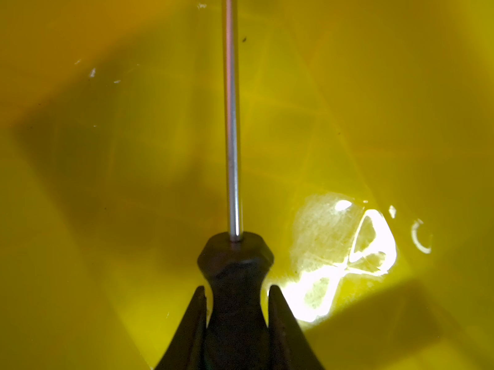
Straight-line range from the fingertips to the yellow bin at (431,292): 0.10 m.
